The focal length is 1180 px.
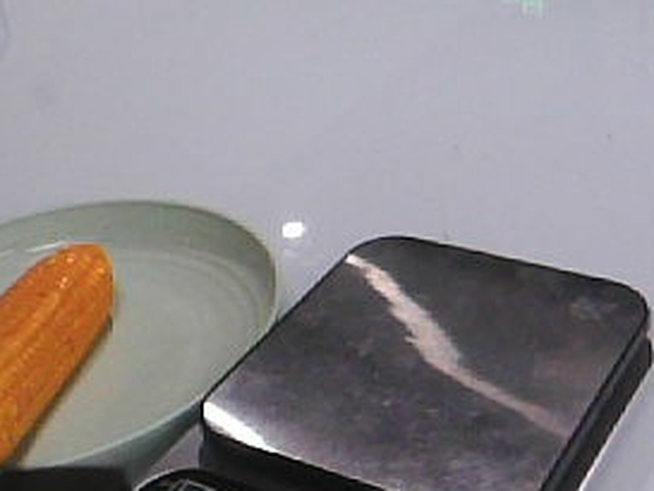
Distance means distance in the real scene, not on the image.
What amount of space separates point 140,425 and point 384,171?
0.773 ft

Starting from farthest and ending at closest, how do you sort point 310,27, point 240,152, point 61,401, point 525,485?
1. point 310,27
2. point 240,152
3. point 61,401
4. point 525,485

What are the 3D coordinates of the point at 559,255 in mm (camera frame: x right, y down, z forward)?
(112, 5, 563)

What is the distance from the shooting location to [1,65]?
2.840ft

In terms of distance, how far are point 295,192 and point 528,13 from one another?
0.280 meters

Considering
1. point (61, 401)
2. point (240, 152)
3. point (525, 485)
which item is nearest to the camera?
point (525, 485)

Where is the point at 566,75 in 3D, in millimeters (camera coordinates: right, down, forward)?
(152, -108, 737)

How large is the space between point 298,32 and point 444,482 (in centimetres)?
52.5

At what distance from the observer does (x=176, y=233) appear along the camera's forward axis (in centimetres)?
59.1

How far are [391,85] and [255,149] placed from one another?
109 millimetres

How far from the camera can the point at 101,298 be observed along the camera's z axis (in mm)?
529

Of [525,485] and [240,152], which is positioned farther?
[240,152]

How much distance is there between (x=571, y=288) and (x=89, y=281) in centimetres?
20.9

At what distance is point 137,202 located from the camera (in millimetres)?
601

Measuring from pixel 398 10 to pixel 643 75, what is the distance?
0.694 ft

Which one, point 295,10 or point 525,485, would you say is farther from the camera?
point 295,10

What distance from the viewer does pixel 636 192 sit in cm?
60.4

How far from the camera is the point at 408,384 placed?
1.422ft

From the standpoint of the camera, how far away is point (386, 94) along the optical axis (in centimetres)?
74.5

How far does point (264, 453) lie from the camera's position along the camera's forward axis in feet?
1.363

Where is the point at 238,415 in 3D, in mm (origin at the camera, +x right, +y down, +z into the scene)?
(-32, 62, 433)

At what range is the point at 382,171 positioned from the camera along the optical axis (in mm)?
659

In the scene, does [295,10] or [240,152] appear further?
[295,10]
